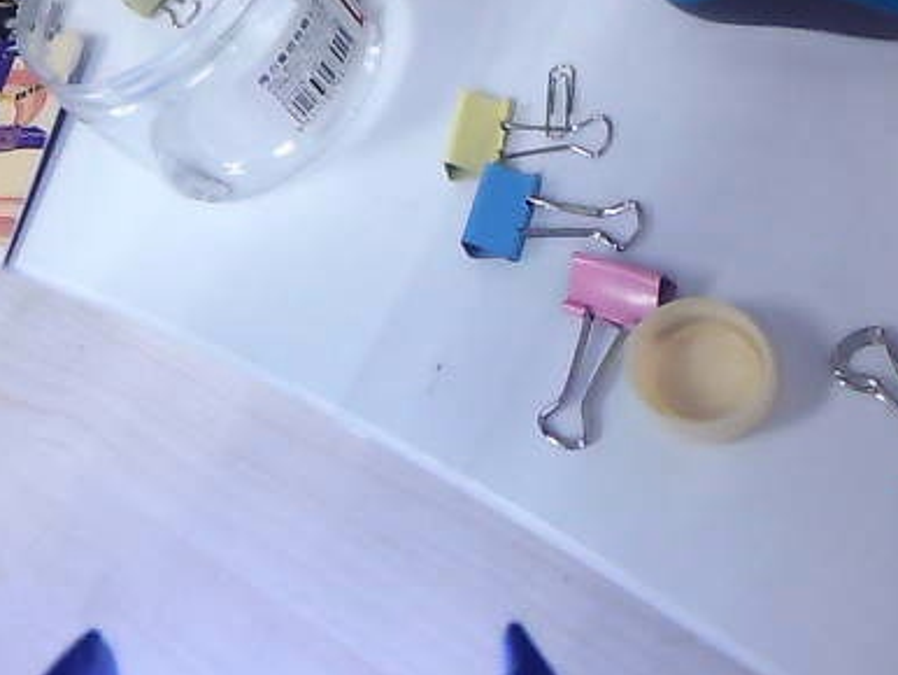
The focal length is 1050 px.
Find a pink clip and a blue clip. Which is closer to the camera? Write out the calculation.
Pink clip: at (615, 292), depth ≈ 26.4 cm
Blue clip: at (505, 199), depth ≈ 29.5 cm
Compare the depths: 26.4 < 29.5
Closer: pink clip
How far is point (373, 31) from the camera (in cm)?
36.2
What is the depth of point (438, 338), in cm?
29.4
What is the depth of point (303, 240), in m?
0.335
